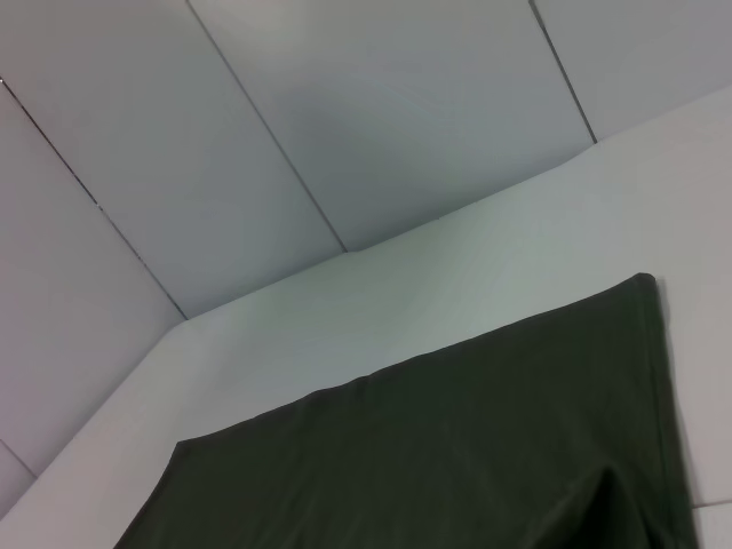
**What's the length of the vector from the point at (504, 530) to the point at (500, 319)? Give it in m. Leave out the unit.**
0.247

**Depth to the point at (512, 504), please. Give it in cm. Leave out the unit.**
42.7

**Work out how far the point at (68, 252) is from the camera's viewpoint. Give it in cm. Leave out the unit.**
113.7

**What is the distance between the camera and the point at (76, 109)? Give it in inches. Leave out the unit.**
43.2

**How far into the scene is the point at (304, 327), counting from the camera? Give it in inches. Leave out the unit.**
35.2

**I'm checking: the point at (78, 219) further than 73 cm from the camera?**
yes

